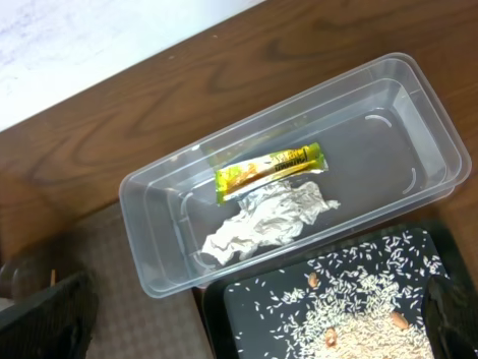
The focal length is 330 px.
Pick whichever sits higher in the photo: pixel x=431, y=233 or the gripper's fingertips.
Pixel x=431, y=233

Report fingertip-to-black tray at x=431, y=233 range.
Roughly 32.3 cm

